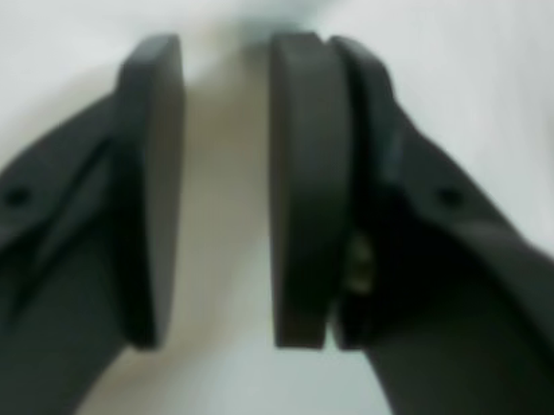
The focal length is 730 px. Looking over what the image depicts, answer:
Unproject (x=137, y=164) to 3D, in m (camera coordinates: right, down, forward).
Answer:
(-0.017, -0.005, 0.087)

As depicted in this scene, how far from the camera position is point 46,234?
0.079 meters

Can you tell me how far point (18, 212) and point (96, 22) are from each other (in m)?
0.063

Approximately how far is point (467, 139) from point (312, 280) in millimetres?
52

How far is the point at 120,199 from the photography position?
0.087 meters

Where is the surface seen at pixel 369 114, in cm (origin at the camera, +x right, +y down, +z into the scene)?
(1.1, -1.2, 9.0)

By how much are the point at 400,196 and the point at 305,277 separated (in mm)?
15

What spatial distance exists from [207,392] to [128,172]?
3.06 inches

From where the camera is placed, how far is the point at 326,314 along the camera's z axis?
9.4 cm

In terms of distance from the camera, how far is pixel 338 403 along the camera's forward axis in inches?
5.75

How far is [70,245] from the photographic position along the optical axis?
0.268 ft

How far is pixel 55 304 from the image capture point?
3.22 inches

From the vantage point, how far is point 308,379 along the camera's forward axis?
14.6cm

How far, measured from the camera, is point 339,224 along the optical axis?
8.7 centimetres

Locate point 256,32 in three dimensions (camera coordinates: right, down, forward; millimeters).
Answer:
(-4, -31, 127)

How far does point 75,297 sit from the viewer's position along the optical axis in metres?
0.086
